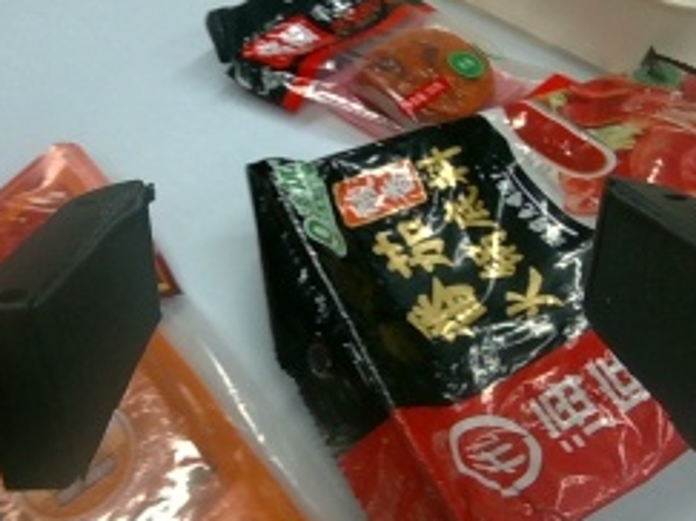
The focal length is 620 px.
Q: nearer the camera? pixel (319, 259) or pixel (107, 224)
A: pixel (107, 224)
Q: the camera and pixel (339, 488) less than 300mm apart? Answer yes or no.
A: yes
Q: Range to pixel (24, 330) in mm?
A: about 71mm
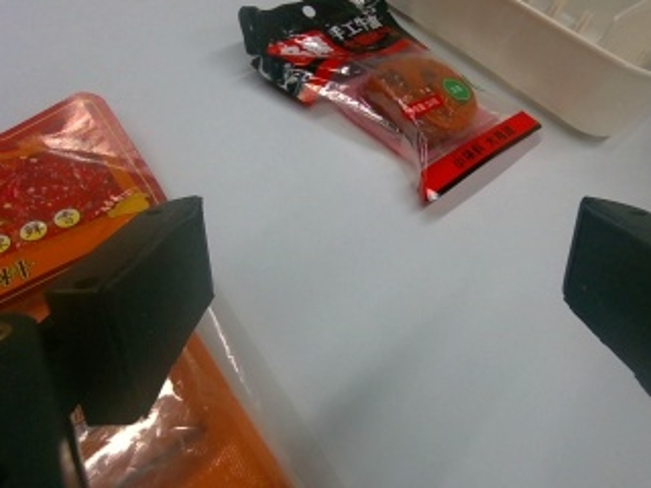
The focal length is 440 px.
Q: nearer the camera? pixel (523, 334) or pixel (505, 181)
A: pixel (523, 334)
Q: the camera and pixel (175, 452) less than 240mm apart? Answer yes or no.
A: yes
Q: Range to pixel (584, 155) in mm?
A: about 250mm
